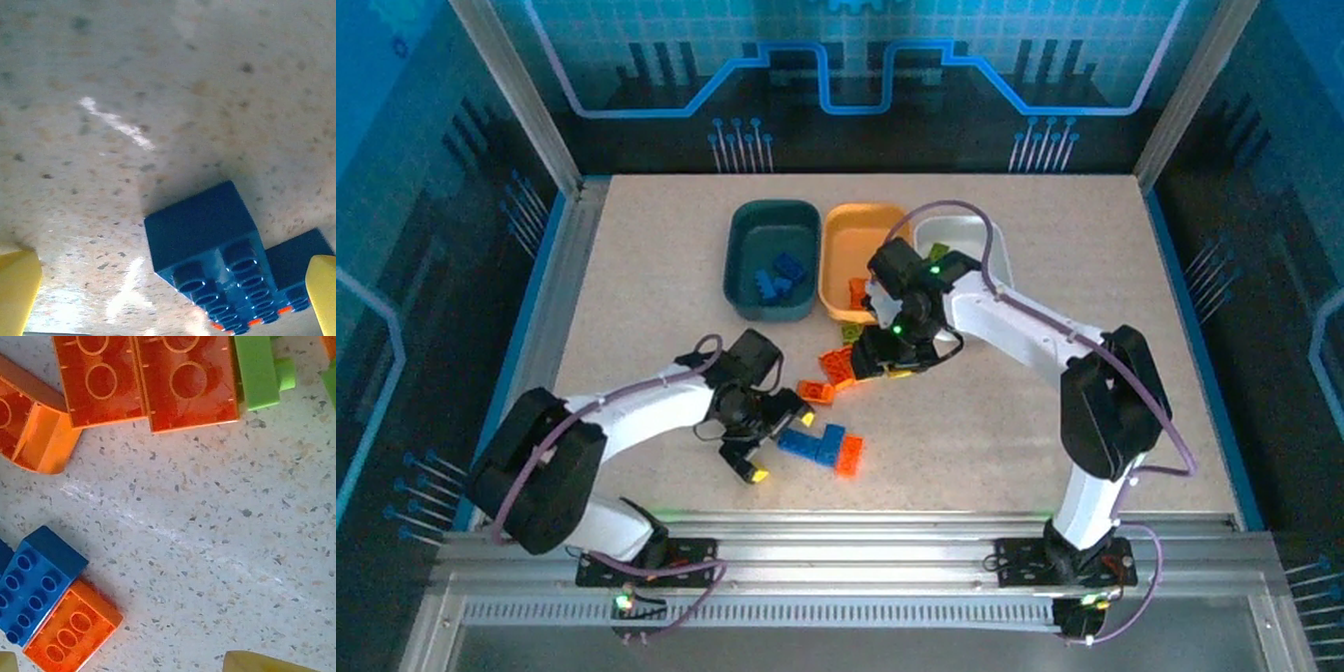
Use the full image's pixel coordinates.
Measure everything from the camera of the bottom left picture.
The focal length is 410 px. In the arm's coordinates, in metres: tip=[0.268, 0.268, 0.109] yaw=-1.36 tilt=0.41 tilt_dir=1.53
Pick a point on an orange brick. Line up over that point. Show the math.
Orange brick: at (73, 630)
Where the gripper would land: (205, 525)
Error right in the picture ≈ -0.065 m
Error up in the picture ≈ -0.067 m
Picture right, in the arm's axes = (cos(yaw), sin(yaw)) = (cos(-1.36), sin(-1.36)) = (0.209, -0.978)
Picture up, in the arm's axes = (-sin(yaw), cos(yaw)) = (0.978, 0.209)
Move = error right · picture right + error up · picture up = -0.065 · (0.209, -0.978) + (-0.067) · (0.978, 0.209) = (-0.079, 0.050) m
Target = tip + move = (0.268, 0.268) + (-0.079, 0.050) = (0.189, 0.318) m
Length of the move = √((-0.079)² + 0.050²) = 0.093 m
Already lined up (within 0.02 m)? 0.093 ≥ 0.02, so no
